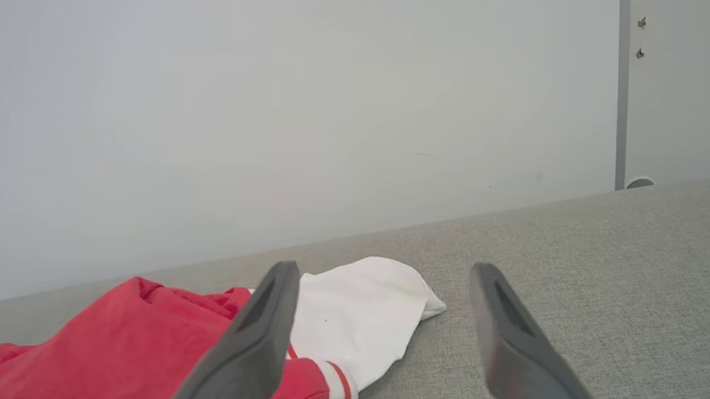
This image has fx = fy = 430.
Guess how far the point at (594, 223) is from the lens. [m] approx. 0.350 m
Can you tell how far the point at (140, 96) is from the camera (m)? approx. 0.572 m
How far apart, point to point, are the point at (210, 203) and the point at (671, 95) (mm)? approx. 644 mm
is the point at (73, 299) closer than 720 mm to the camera yes
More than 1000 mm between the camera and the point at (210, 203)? no
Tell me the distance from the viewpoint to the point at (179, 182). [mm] approx. 623 mm
